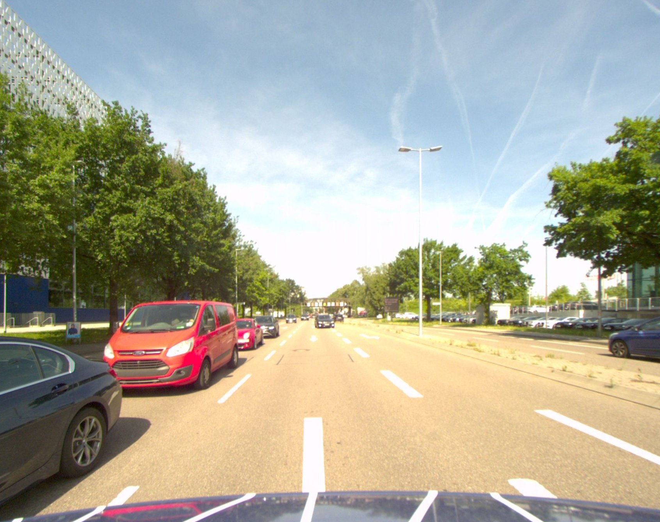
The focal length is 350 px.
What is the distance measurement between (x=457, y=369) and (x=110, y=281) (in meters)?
24.0

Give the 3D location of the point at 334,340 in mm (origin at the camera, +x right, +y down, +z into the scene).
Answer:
(213, 4736, 20450)

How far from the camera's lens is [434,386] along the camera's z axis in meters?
7.49

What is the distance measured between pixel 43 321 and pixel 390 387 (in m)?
38.3

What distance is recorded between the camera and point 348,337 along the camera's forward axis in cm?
2275

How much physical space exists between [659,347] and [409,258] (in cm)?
4524

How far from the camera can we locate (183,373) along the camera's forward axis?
6351mm

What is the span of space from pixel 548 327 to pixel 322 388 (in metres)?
31.6

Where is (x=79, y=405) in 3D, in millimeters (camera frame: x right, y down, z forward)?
(-2530, 1448, 3278)

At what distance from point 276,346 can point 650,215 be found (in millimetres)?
17881

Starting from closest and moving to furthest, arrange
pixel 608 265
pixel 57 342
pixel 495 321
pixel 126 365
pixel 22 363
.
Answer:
pixel 22 363 < pixel 126 365 < pixel 57 342 < pixel 608 265 < pixel 495 321

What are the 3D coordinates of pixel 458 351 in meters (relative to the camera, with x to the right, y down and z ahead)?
(4.50, 3.22, 12.40)

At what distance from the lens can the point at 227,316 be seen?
379 inches

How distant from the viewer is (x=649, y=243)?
2141 centimetres

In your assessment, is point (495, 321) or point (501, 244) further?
point (495, 321)

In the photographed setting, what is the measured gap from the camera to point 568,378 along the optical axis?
721 centimetres

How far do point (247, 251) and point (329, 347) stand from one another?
38.9 meters

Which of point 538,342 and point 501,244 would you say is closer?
point 538,342

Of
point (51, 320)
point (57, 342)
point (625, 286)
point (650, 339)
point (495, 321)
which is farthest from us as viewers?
point (625, 286)

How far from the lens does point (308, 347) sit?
55.2ft

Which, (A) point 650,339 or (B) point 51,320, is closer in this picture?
(A) point 650,339

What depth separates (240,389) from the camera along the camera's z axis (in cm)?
757

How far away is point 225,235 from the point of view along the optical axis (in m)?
37.0
